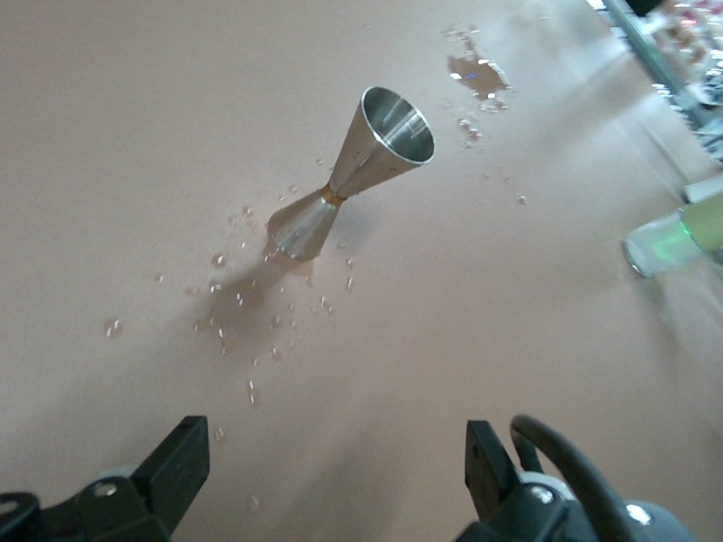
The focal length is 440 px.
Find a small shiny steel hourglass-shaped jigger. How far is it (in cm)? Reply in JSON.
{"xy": [388, 157], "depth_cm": 21.0}
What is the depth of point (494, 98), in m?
0.611
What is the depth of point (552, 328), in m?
0.447
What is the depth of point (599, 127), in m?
0.859
